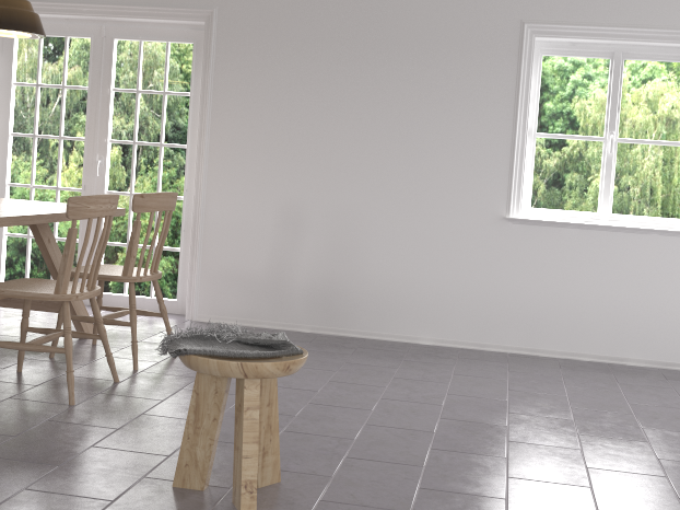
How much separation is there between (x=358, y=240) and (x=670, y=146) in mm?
2078

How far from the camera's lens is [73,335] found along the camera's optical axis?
4.61m

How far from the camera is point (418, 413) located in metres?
4.48

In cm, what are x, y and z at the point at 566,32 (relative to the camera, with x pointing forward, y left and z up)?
(601, -142, 139)

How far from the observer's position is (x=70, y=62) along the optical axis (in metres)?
6.79

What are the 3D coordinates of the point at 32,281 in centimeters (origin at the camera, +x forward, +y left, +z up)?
(458, 145, -12)

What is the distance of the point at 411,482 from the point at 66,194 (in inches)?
166

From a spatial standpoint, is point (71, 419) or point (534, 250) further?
point (534, 250)

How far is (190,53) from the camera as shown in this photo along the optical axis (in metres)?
6.63

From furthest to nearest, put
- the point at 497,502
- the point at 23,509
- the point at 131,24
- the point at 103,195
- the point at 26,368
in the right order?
the point at 131,24 → the point at 26,368 → the point at 103,195 → the point at 497,502 → the point at 23,509

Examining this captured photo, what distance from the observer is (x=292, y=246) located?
639cm

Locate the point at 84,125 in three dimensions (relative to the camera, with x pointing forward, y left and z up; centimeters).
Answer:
(681, 180, 92)

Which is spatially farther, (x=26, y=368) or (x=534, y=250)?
(x=534, y=250)

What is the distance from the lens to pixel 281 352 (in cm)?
316

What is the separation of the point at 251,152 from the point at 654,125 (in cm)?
260

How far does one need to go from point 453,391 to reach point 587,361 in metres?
1.47

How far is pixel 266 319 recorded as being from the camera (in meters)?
6.46

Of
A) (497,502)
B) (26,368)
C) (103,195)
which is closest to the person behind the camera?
(497,502)

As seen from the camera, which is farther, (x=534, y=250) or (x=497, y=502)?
(x=534, y=250)

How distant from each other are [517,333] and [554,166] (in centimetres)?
110

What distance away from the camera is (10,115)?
688 centimetres

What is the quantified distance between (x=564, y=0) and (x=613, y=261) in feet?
5.41

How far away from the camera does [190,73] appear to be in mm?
6645
